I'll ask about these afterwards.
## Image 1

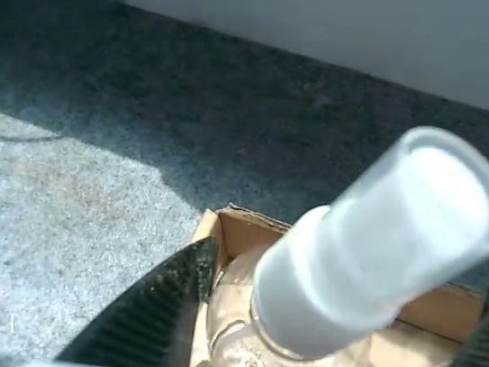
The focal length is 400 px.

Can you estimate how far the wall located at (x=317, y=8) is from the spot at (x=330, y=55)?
Roughly 3.3 cm in a straight line.
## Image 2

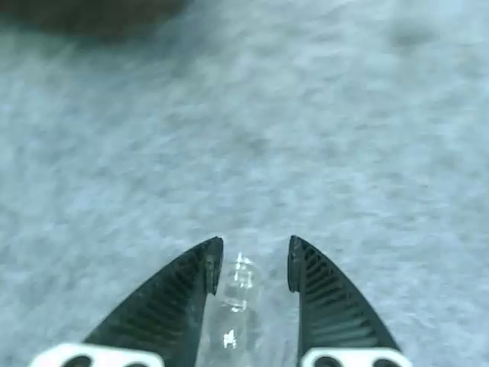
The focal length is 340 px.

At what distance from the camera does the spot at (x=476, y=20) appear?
Around 12.5 cm.
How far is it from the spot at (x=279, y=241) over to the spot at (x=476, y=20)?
It's about 11.1 cm.
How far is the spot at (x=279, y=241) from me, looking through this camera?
14.4 cm, roughly.
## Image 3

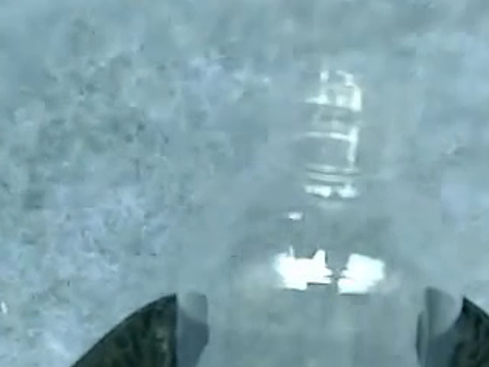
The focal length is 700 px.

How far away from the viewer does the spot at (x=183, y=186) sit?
The depth is 12.7 cm.
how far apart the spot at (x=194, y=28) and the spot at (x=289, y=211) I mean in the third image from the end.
They're about 14.7 cm apart.
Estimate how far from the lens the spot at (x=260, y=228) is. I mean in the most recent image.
Estimated at 12.5 cm.
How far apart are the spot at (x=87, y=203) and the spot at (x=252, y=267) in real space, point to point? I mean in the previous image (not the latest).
Best guess: 7.1 cm.
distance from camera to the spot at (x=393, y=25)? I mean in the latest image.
Estimated at 11.3 cm.
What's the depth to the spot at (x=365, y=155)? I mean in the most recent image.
12.2 cm or so.
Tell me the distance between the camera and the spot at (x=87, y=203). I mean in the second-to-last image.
Somewhere near 13.5 cm.
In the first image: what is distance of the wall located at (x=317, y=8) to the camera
Looks like 23.4 cm.
